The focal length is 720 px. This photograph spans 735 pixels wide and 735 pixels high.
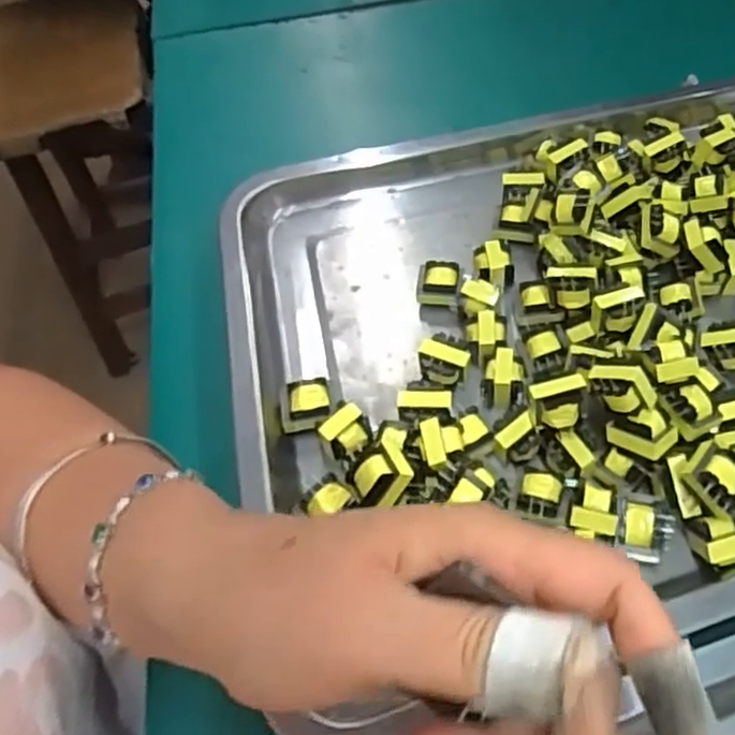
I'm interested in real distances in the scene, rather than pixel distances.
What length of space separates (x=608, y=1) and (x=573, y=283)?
0.346m

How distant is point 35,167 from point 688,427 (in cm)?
99.6

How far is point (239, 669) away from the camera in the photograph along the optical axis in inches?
7.95

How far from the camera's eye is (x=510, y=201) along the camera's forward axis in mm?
396

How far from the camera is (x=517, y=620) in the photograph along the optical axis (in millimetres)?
183

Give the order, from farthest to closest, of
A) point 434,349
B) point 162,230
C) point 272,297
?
point 162,230 > point 272,297 > point 434,349

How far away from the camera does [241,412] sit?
0.362 m

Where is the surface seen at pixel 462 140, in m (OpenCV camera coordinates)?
(0.060, -0.143, 0.426)

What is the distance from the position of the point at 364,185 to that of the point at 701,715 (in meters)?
0.325

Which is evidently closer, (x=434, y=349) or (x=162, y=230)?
(x=434, y=349)

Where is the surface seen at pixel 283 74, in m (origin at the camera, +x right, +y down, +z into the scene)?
(-0.060, -0.217, 0.515)

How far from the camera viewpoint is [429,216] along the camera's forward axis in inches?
16.57

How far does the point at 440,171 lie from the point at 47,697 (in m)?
0.302

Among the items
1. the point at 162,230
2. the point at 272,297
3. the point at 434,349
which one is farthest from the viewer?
the point at 162,230

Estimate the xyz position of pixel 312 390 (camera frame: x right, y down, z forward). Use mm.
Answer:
(-21, 6, 348)

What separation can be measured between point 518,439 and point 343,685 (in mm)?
155

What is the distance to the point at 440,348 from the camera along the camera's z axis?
0.351 m

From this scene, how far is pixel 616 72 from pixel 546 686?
495mm

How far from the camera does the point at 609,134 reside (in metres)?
0.409

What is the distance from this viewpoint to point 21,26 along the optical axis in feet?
3.476

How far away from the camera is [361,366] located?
37.6 centimetres
